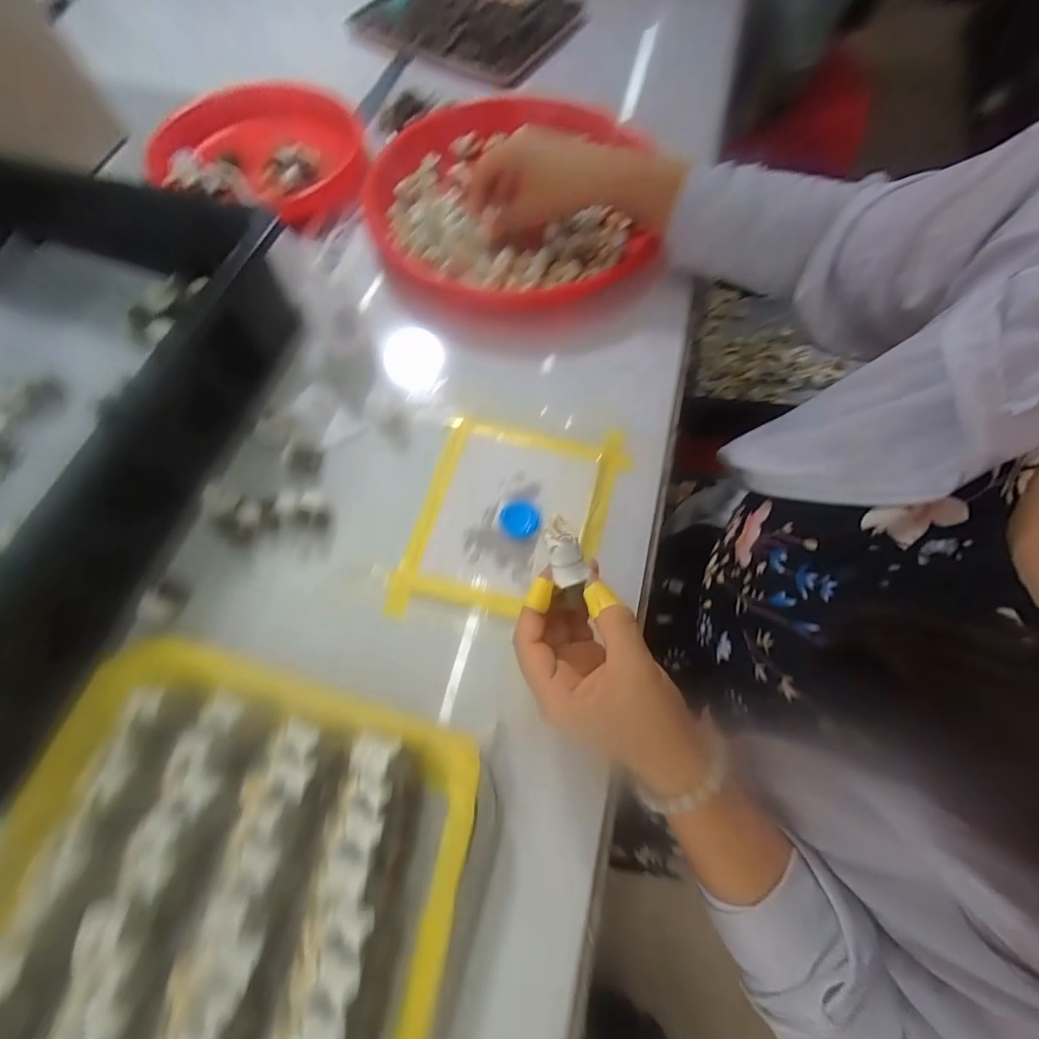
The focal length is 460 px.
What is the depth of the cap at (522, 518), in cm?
34.3
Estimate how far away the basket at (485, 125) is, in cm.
45.5
